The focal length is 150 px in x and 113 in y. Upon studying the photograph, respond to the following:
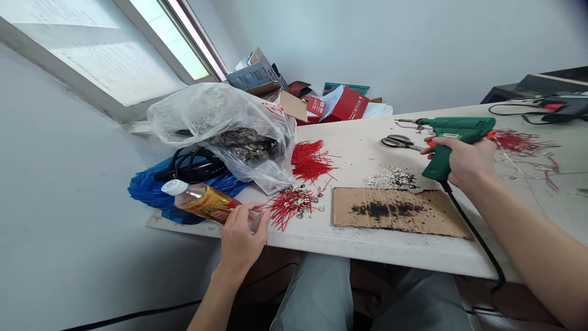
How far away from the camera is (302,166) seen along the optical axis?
1.438 feet

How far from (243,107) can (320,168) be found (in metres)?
0.28

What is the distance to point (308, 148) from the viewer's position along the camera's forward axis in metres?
0.50

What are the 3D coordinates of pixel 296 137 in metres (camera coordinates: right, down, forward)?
(0.011, -0.151, 0.589)

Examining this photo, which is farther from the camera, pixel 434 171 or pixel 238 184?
pixel 238 184

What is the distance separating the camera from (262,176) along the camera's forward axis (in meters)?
0.36

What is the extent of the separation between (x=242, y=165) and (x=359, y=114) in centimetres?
101.3

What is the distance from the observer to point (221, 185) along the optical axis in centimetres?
37.4

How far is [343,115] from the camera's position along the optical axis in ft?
3.19

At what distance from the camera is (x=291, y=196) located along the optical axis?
363mm

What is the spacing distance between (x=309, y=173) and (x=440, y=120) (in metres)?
0.32

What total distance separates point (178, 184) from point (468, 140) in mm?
496

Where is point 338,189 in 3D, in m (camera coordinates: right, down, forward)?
(0.107, 0.072, 0.347)

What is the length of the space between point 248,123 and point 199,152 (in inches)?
6.59

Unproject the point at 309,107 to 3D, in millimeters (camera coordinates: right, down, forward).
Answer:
(105, -516, 963)

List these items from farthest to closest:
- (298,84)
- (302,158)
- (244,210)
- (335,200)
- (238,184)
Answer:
1. (298,84)
2. (302,158)
3. (238,184)
4. (335,200)
5. (244,210)

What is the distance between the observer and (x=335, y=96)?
3.466ft

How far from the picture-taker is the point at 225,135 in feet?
1.32

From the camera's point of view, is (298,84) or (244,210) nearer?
(244,210)

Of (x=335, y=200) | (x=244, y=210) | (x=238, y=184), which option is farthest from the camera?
(x=238, y=184)

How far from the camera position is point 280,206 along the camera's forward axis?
35.0 cm

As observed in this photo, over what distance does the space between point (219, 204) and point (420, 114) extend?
79.4 cm

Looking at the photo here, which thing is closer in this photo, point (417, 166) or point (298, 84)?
point (417, 166)
